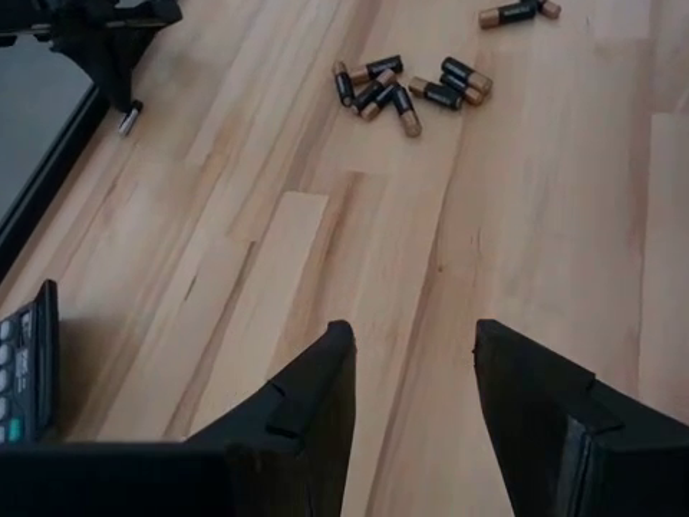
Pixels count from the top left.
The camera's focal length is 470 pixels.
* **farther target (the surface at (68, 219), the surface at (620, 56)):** the surface at (68, 219)
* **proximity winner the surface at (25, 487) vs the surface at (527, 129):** the surface at (25, 487)
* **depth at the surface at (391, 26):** 456 mm
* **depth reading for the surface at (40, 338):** 355 mm
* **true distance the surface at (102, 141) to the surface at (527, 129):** 422 mm
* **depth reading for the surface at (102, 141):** 497 mm
